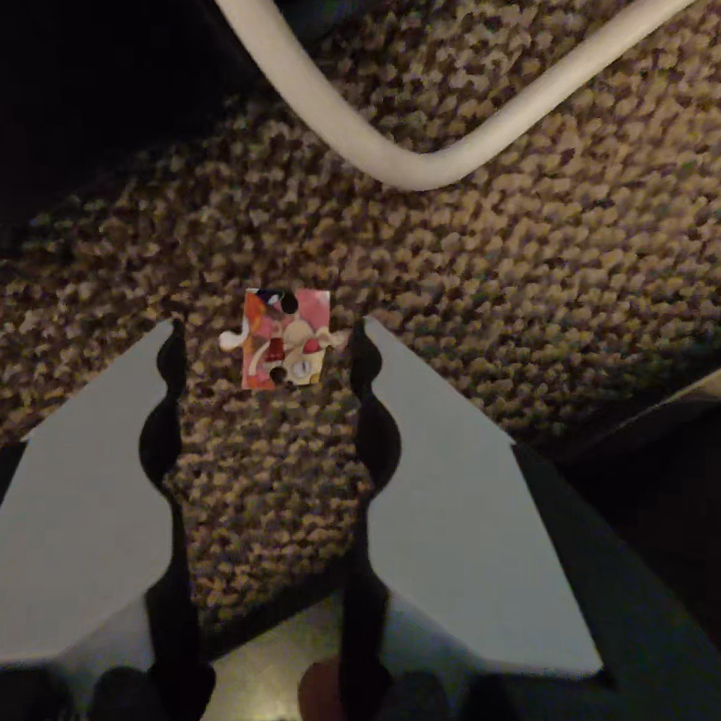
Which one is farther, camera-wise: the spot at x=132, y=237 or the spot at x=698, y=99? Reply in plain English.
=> Farther: the spot at x=698, y=99
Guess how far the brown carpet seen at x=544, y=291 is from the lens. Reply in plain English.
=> About 0.201 meters from the camera.
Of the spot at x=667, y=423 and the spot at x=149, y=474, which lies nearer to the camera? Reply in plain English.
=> It's the spot at x=149, y=474.
